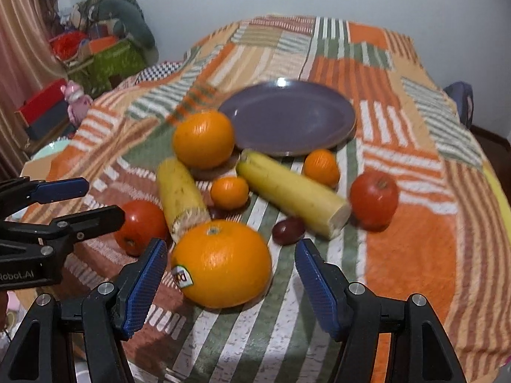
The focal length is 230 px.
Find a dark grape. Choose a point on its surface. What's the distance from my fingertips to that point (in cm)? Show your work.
Where the fingertips would meet: pixel (231, 249), depth ≈ 12.9 cm
Dark grape: pixel (289, 231), depth ≈ 16.7 cm
Forward = object depth − fingertip depth = 16.7 − 12.9 = 3.8 cm
Right of the fingertips ≈ 4.3 cm
Down from the fingertips ≈ -0.3 cm
Distance = √(forward² + right² + down²) = √(3.8² + 4.3² + (-0.3)²) = 5.7 cm
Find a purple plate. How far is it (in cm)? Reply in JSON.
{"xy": [292, 118], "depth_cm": 29.5}
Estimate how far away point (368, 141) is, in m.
0.239
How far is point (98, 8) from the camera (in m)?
1.041
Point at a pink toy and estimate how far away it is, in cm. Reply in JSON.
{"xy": [76, 100], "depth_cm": 77.7}
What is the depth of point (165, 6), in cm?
115.7
